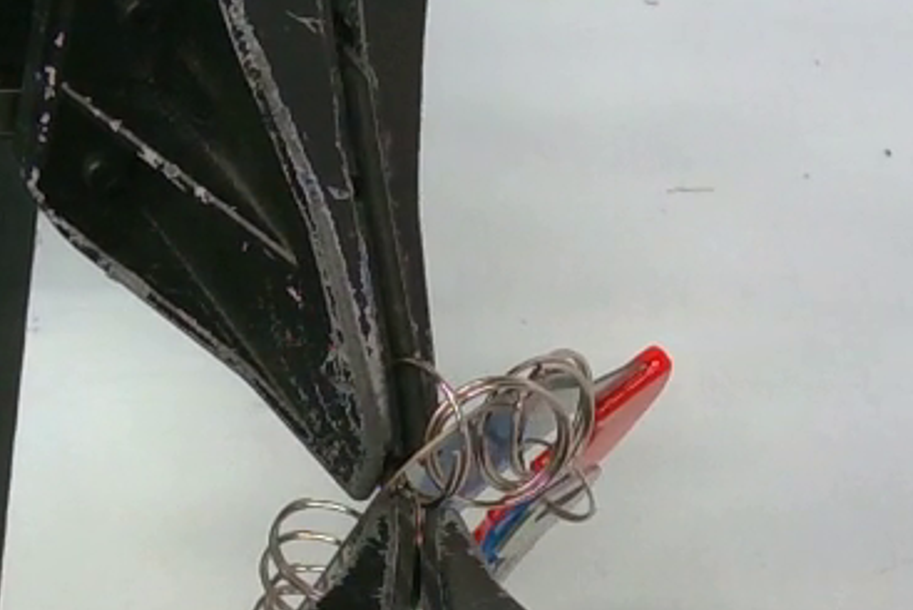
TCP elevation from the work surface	223 millimeters
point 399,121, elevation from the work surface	252 millimeters
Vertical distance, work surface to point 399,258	242 millimeters
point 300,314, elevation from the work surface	234 millimeters
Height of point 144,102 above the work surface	242 millimeters
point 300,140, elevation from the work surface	258 millimeters
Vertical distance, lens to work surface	362 millimeters
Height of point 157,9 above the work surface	253 millimeters
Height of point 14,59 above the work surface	238 millimeters
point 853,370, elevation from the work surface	0 millimeters
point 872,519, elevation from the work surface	0 millimeters
